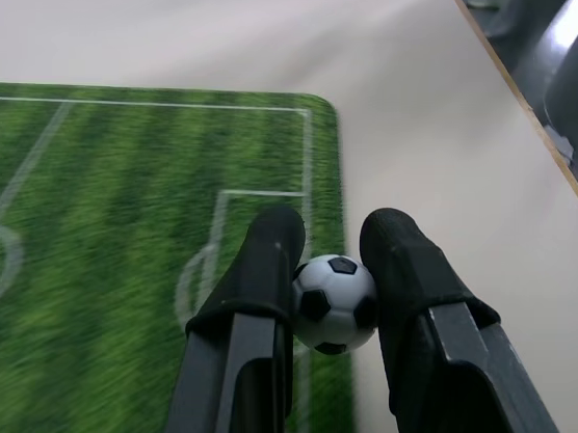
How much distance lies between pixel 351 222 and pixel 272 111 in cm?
7.1

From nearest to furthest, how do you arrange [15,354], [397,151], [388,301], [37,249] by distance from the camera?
1. [388,301]
2. [15,354]
3. [37,249]
4. [397,151]

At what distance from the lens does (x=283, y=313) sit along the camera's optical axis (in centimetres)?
6.4

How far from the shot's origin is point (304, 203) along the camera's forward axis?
14.7 cm

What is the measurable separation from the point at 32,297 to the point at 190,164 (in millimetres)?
70

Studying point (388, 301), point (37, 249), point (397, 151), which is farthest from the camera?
point (397, 151)

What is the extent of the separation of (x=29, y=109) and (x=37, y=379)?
135 mm

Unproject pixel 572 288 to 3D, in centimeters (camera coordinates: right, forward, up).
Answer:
(8.7, 12.3, -2.2)

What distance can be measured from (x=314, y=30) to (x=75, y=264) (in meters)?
0.18

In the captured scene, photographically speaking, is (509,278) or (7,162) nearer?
(509,278)

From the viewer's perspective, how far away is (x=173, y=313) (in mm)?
121

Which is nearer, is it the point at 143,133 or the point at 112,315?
the point at 112,315

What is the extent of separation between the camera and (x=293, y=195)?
15.0 centimetres

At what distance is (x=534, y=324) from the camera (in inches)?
4.52

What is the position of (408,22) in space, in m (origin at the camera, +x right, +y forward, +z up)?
(0.071, 0.239, 0.116)

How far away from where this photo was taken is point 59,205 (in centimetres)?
15.1

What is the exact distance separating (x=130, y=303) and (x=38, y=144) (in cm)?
9.5

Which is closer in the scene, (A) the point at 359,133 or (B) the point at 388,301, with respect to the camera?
(B) the point at 388,301

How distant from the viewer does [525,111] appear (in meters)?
0.18

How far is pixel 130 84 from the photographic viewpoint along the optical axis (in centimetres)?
20.3

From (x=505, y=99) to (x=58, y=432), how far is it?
0.692 feet

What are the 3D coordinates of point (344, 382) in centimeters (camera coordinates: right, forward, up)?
(1.4, 10.6, -4.3)

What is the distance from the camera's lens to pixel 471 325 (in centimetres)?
6.1
